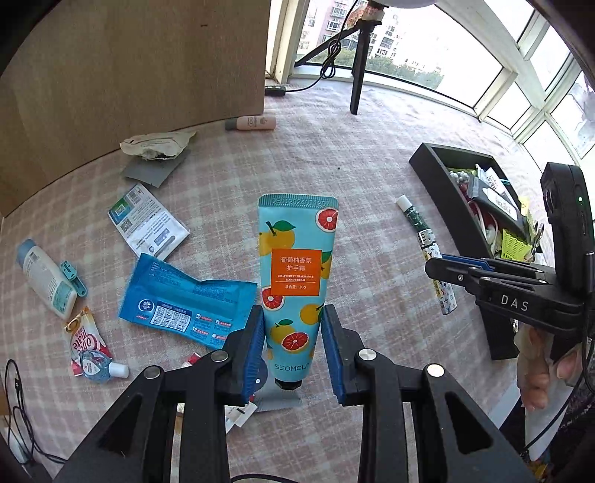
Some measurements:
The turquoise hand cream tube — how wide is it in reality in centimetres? 3.0 cm
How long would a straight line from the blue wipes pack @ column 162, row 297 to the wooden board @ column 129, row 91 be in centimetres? 29.9 cm
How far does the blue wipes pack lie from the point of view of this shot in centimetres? 19.5 cm
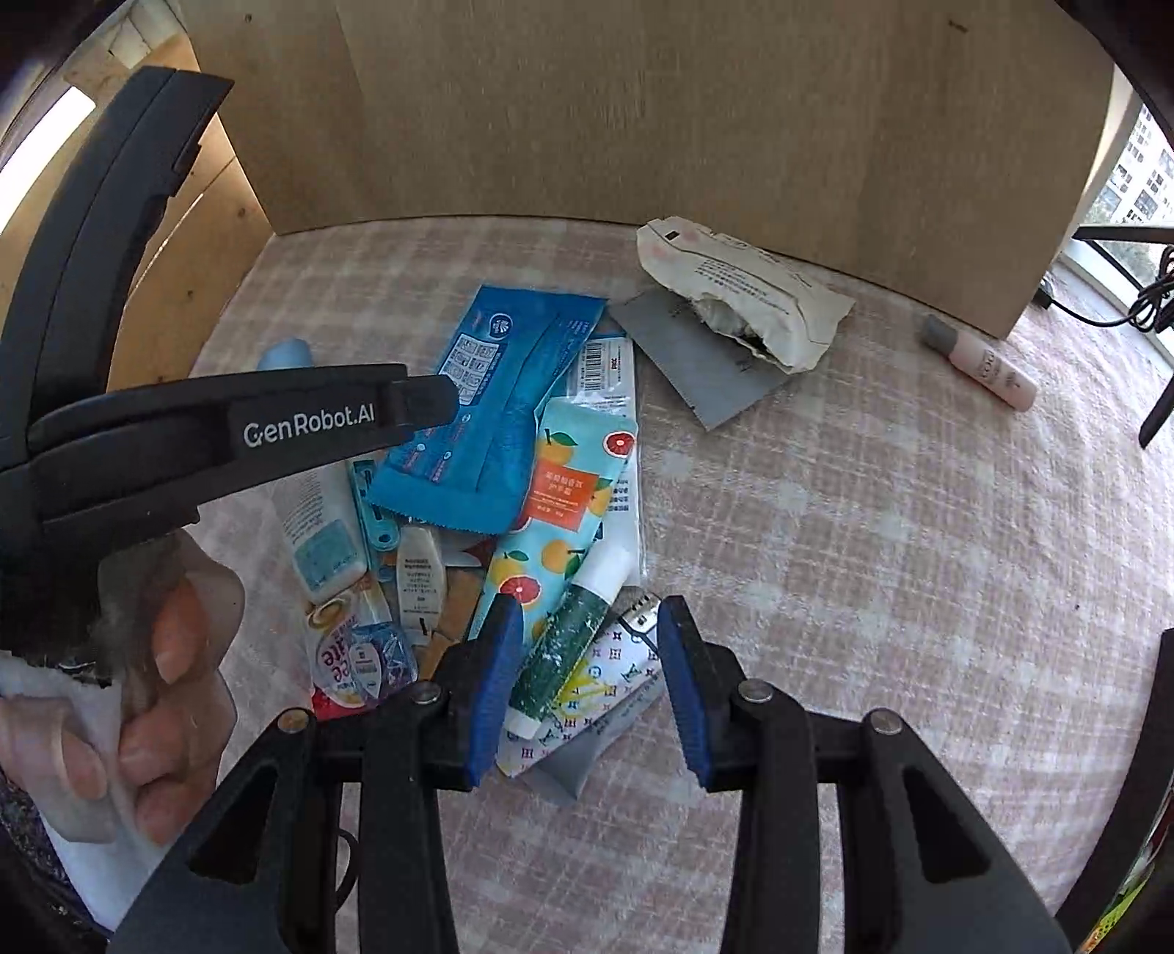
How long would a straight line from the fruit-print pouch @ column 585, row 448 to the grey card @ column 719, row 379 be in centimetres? 6.2 cm
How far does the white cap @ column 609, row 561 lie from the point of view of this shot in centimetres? 15.0 cm
